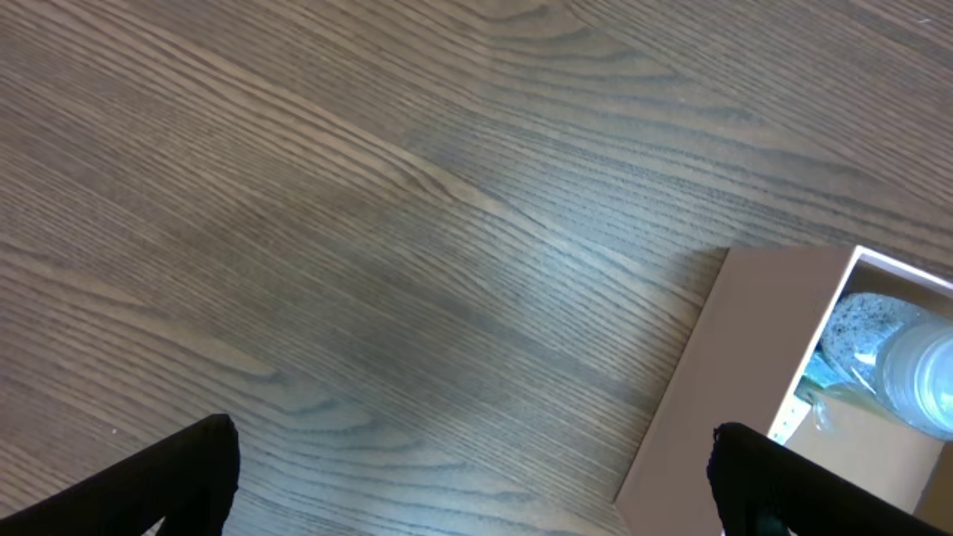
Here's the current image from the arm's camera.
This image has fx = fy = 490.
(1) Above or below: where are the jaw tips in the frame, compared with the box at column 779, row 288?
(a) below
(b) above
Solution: (a)
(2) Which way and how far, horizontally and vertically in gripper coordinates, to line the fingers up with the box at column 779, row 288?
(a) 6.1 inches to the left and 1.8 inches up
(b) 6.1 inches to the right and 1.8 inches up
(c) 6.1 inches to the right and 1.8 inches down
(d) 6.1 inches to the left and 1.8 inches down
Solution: (c)
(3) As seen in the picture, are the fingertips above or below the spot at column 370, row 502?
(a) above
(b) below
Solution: (a)
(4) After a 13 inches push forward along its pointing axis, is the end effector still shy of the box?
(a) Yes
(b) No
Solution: (b)
